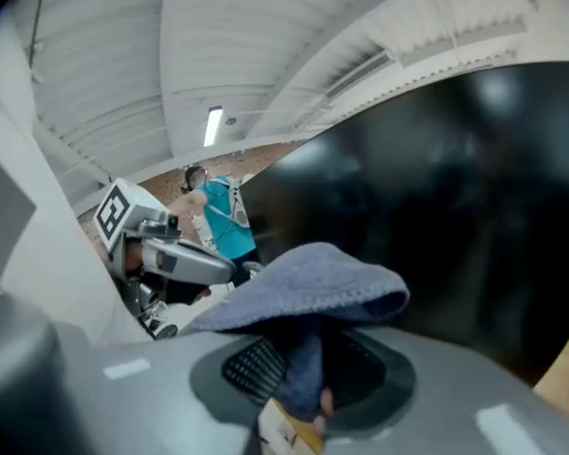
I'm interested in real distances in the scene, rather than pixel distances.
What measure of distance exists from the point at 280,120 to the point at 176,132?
7.880 feet

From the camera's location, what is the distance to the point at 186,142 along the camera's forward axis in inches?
120.55

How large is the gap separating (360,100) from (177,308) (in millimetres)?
6535

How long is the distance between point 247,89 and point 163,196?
2587 mm

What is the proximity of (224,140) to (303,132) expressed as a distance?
233.6cm

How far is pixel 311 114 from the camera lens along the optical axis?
368.6 centimetres

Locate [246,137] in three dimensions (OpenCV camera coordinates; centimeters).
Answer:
(-96.6, -219.4, 383.3)

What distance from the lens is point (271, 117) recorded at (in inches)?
135.41

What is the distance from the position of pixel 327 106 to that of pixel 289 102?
2.641ft

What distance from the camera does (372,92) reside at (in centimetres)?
326.5

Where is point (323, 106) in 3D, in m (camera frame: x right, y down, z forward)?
(0.781, -2.700, 3.150)

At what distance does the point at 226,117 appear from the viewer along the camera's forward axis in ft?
9.431

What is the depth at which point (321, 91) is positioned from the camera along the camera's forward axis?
2880mm

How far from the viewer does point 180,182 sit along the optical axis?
3.268m

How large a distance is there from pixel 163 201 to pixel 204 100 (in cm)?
212.9

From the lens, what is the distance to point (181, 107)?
2.007 m

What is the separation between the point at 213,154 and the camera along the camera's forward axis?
11.633ft

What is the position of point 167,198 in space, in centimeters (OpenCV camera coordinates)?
(-245.4, -62.3, 315.4)
